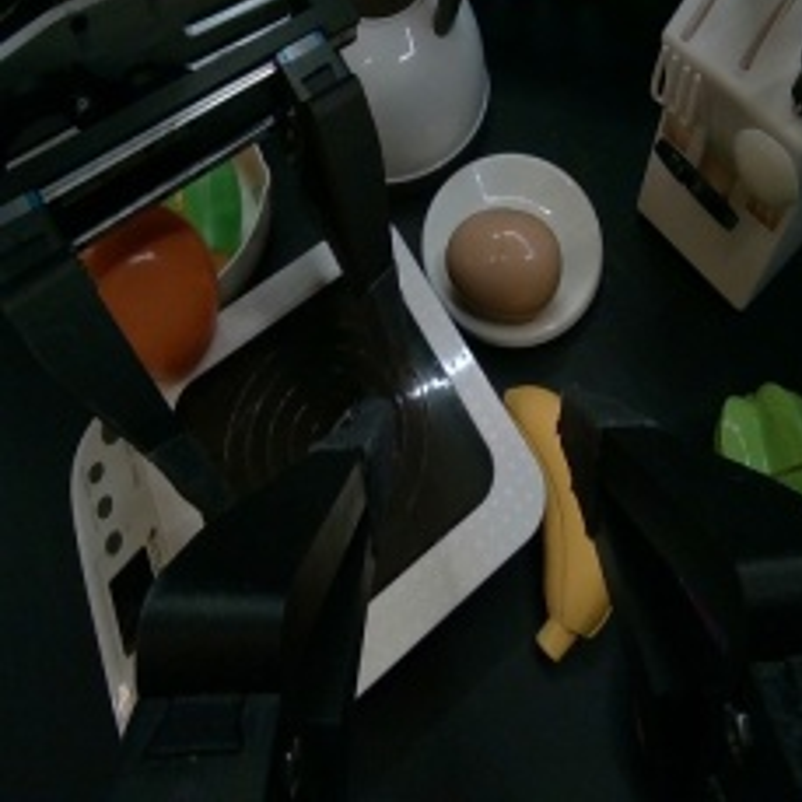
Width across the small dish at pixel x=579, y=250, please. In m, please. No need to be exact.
That'd be about 0.09 m.
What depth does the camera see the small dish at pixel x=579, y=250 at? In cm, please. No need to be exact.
About 27 cm.
